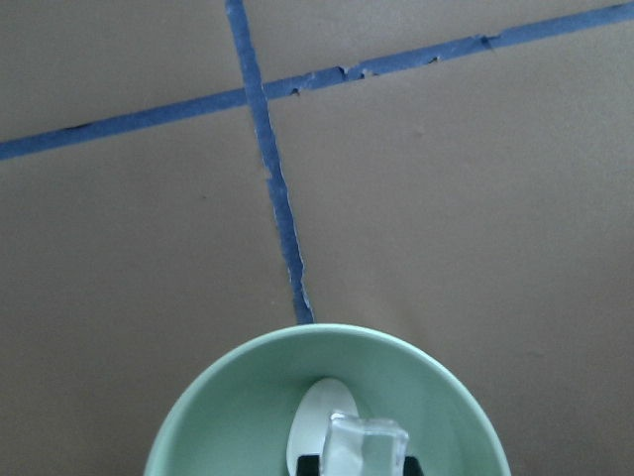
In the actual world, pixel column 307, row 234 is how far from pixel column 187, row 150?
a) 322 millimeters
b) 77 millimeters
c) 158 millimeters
b)
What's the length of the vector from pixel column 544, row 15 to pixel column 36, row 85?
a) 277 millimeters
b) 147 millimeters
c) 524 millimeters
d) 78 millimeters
a)
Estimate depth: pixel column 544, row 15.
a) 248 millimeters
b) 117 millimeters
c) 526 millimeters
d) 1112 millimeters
a)
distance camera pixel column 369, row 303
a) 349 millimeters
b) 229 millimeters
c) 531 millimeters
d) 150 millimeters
b)
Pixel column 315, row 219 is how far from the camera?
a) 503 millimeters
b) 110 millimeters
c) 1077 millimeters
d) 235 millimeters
d)
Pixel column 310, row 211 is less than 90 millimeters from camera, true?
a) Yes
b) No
b)
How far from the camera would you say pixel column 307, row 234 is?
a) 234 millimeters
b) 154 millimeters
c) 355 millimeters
a)
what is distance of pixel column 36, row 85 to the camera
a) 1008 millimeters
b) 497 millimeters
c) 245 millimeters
c)
